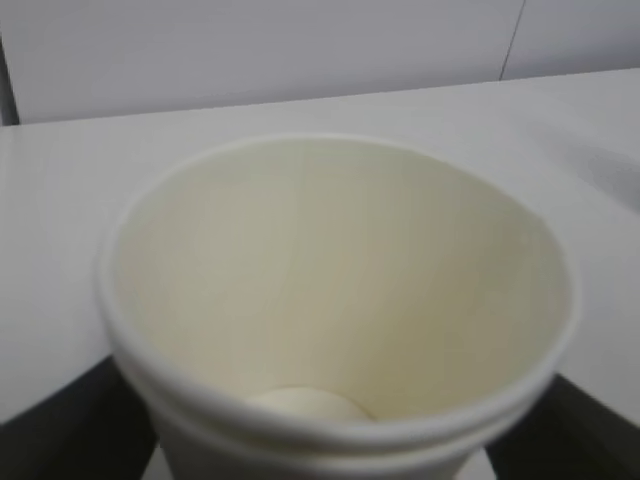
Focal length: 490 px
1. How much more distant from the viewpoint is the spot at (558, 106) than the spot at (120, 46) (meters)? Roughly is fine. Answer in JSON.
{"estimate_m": 0.12}
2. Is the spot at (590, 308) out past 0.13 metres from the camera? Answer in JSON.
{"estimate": true}
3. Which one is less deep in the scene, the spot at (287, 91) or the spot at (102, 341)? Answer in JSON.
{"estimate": "spot at (102, 341)"}
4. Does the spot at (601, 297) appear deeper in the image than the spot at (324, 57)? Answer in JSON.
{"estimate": false}
